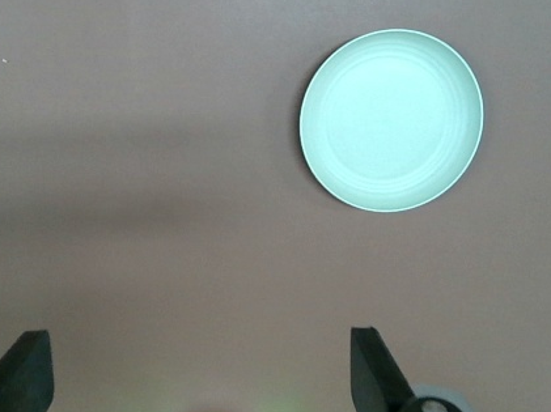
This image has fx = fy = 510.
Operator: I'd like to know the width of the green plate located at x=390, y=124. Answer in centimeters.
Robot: 22.2
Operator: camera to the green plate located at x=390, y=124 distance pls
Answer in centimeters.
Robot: 63.1
